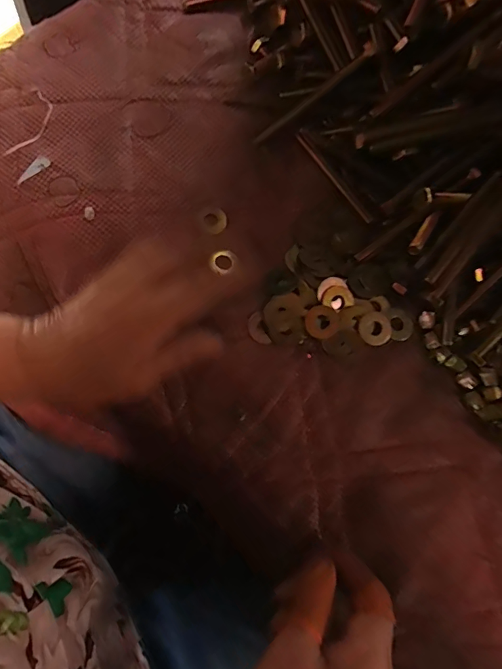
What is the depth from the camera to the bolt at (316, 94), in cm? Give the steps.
Edges: (258, 143), (372, 52)
True size across the line of sight ≈ 11.3 cm
Size in the image = sqrt((372 - 258)^2 + (143 - 52)^2) = 146 px
Focal length ≈ 420 px
Distance from the camera = focal length * true size / size in the image = 420 * 11.3 / 146 = 32.5 cm
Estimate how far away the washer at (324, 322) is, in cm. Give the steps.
Edges: (304, 322), (340, 322)
True size across the line of sight ≈ 2.6 cm
Size in the image = 340 - 304 = 36 px
Distance from the camera = focal length * true size / size in the image = 420 * 2.6 / 36 = 30.3 cm
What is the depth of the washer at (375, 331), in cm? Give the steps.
Edges: (374, 311), (374, 346)
True size across the line of sight ≈ 2.6 cm
Size in the image = 346 - 311 = 35 px
Distance from the camera = focal length * true size / size in the image = 420 * 2.6 / 35 = 31.2 cm
